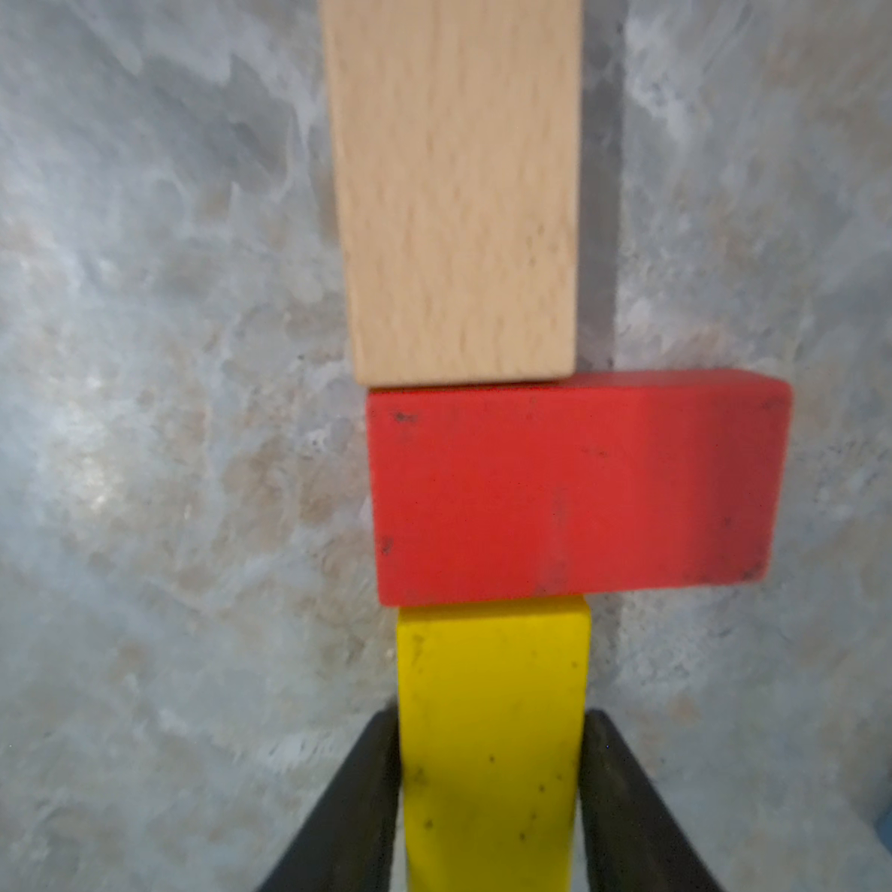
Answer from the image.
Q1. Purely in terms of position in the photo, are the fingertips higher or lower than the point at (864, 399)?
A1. In the photo, the fingertips appear lower than the point at (864, 399).

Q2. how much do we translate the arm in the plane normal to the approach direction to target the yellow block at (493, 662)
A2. 0.001 metres left and 0.026 metres up should do it.

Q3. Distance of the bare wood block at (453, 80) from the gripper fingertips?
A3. About 0.098 metres.

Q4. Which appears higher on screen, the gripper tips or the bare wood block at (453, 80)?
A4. In the image, the bare wood block at (453, 80) appears higher than the gripper tips.

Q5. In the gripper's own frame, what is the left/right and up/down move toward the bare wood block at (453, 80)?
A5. The sideways and vertical offset from the gripper's axis to the bare wood block at (453, 80) is 0.005 metres left and 0.098 metres up.

